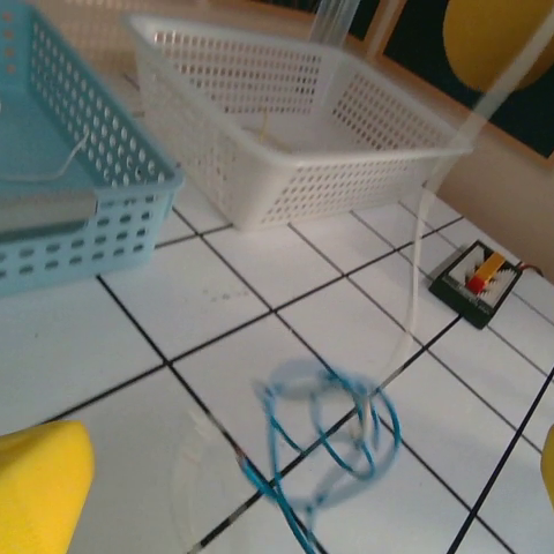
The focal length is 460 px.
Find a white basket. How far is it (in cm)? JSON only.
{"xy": [289, 127], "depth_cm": 63.0}
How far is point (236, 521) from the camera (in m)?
0.24
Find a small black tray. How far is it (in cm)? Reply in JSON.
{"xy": [473, 283], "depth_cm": 47.7}
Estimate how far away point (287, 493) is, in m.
0.26
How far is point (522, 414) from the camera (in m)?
0.39
